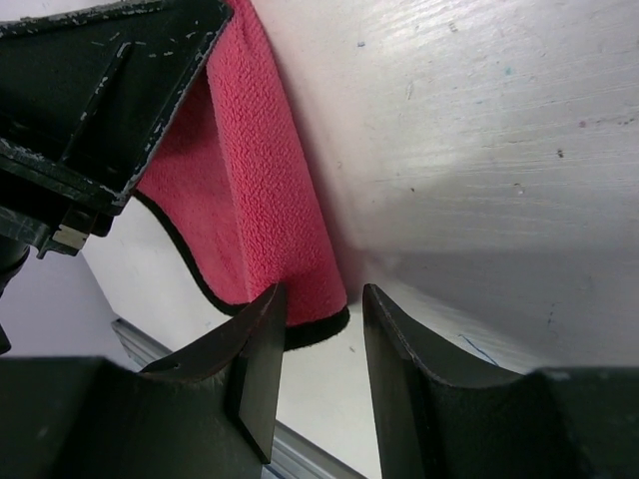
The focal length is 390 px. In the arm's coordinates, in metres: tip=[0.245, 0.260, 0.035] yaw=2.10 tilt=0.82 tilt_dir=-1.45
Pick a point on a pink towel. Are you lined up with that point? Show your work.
Pink towel: at (265, 235)
Going straight down, the gripper lands at: (367, 264)
Error right in the image ~ -0.028 m
Error up in the image ~ 0.015 m
Image right, in the arm's axes = (cos(yaw), sin(yaw)) = (cos(2.10), sin(2.10)) = (-0.505, 0.863)
Image up, in the arm's axes = (-sin(yaw), cos(yaw)) = (-0.863, -0.505)
Move = error right * image right + error up * image up = -0.028 * (-0.505, 0.863) + 0.015 * (-0.863, -0.505) = (0.001, -0.032) m
Target = tip + move = (0.245, 0.260) + (0.001, -0.032) = (0.246, 0.228) m
Distance to move = sqrt(0.001**2 + (-0.032)**2) = 0.032 m
Lined up (within 0.02 m)? 0.032 >= 0.02, so no
